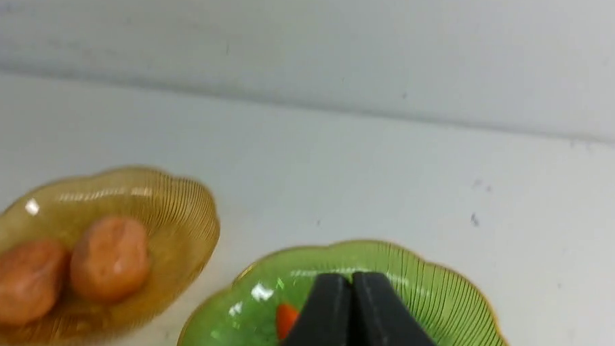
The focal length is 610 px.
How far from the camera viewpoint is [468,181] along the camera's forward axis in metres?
0.64

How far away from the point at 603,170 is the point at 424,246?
219 mm

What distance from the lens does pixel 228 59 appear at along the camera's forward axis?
0.80 m

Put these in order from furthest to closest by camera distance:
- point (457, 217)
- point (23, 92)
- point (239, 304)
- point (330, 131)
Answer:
point (23, 92), point (330, 131), point (457, 217), point (239, 304)

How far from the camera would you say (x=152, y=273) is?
1.913 ft

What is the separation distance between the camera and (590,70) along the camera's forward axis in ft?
2.10

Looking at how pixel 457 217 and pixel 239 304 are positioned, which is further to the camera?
pixel 457 217

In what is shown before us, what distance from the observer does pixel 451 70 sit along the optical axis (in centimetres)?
70.1

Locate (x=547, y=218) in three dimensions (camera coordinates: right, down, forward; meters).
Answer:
(0.231, 0.044, 0.587)

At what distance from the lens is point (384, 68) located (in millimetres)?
730

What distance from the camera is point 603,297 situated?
506 millimetres

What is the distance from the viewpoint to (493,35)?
2.152 feet

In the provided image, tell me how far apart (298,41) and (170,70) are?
202mm

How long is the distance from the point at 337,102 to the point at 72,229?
1.136 ft

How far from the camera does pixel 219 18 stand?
76.3 centimetres

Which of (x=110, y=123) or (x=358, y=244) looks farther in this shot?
(x=110, y=123)

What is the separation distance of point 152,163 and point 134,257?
0.20 m

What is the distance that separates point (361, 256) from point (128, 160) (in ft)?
1.19

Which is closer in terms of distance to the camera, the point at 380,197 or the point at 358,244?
the point at 358,244

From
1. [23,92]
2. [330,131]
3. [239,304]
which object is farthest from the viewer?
[23,92]

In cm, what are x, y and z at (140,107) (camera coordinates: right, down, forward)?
(-22.8, -9.0, 85.3)

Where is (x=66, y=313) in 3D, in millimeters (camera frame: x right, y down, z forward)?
(-213, 124, 558)

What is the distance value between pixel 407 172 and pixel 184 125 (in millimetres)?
304
